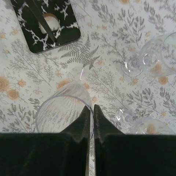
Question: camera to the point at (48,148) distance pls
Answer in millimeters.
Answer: About 32 millimeters

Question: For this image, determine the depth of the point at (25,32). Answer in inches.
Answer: About 14.6 inches

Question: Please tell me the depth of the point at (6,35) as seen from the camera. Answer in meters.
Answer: About 0.386 meters

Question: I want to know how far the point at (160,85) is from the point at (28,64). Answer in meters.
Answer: About 0.386 meters

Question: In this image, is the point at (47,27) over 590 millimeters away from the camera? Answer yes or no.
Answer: No

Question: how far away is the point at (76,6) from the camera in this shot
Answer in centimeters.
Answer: About 39.3 centimeters

